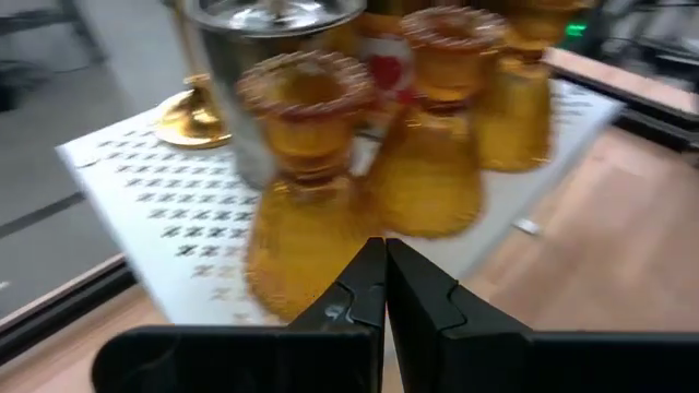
How far is point (588, 76) away from point (166, 281)? Measure in cm. Roughly is fine. Answer in a sentence.
Answer:
It comes to 67 centimeters.
At what distance from the camera does point (652, 91) appear? Measure in cm. Roughly is fine. Tell me briefly.
Answer:
56 centimeters, roughly.
Has point (118, 212) got more than 30 centimeters of space between it and the camera?
Answer:
No
From where this photo was taken, how far away is point (437, 255)? Measure in cm. Roughly is fine. Tell me briefly.
Answer:
Looks like 17 centimeters.
Need the closer of point (588, 76) and point (166, 281) to the camera. Answer in a sentence.
Answer:
Point (166, 281) is closest.
What's the range from the camera to point (493, 228)? Measure in cm. Roughly is fine. Answer in a sentence.
Answer:
The depth is 19 centimeters.
Give the depth of point (529, 43) relative to the camera. Measure in cm. Roughly is fine. Tell me briefly.
Answer:
Approximately 18 centimeters.
